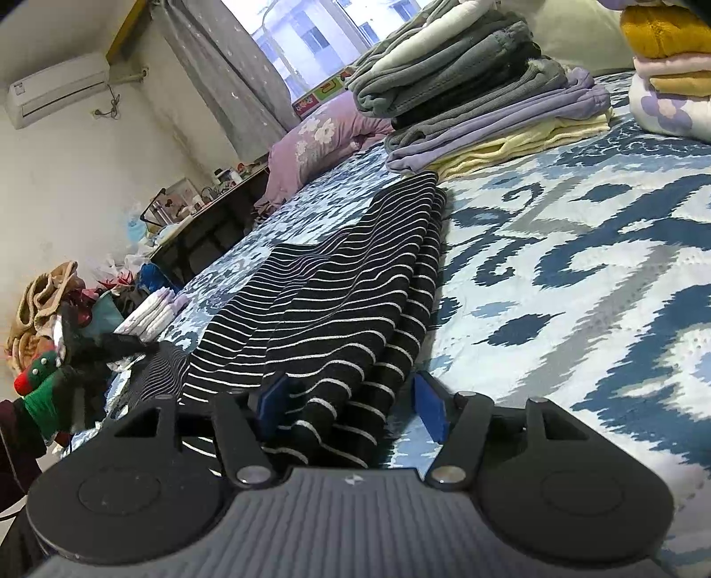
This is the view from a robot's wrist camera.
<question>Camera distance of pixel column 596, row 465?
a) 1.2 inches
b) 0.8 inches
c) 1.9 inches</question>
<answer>c</answer>
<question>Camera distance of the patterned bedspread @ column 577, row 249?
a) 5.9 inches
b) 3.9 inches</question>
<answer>a</answer>
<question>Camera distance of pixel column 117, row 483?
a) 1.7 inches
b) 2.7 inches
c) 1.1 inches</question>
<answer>a</answer>
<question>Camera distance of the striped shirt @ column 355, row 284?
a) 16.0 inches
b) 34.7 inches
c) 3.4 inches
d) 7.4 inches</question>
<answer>d</answer>
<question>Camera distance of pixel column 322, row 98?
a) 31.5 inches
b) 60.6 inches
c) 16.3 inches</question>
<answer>b</answer>
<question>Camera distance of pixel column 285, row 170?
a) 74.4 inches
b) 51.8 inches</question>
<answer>b</answer>
